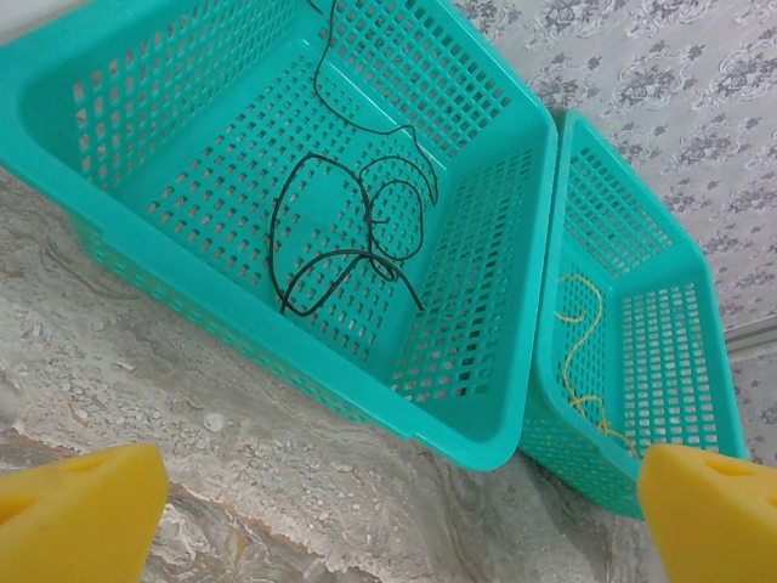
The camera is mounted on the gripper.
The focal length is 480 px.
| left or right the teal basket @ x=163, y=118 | left |
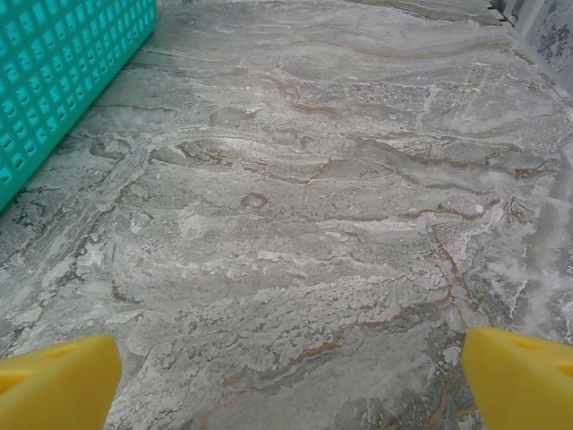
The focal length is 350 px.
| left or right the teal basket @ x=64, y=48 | left |
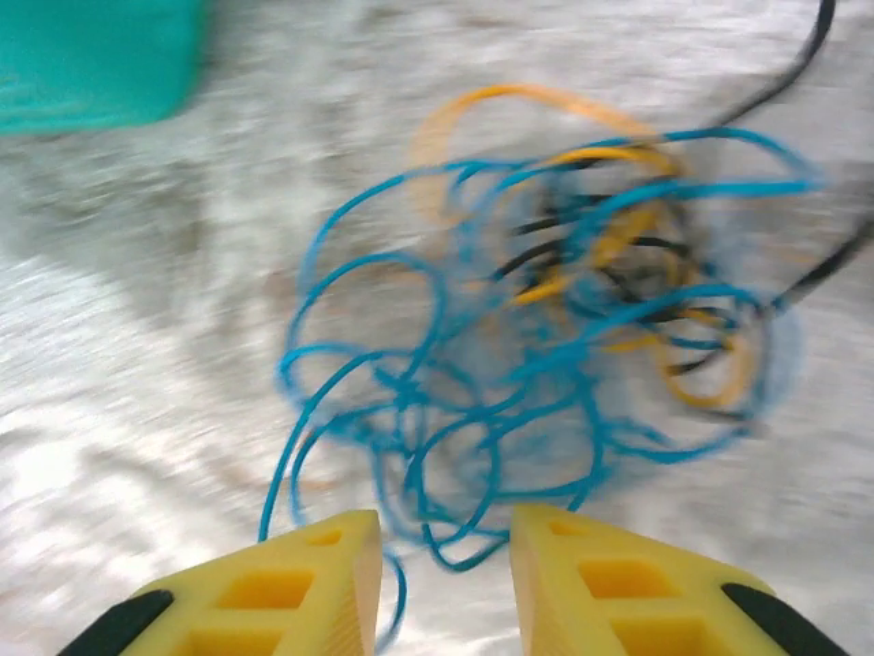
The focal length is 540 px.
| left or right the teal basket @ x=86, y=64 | left |
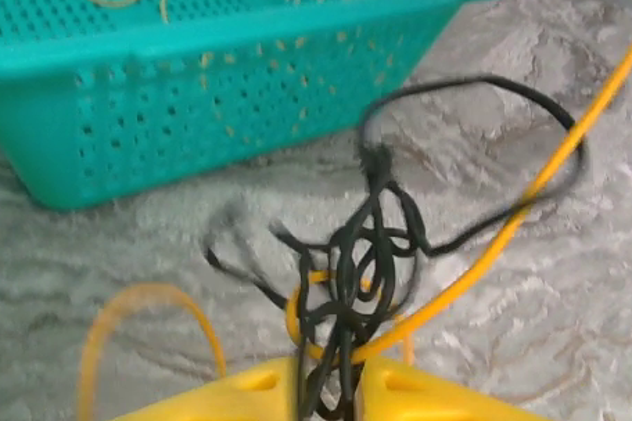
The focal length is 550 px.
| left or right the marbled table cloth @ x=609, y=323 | right |
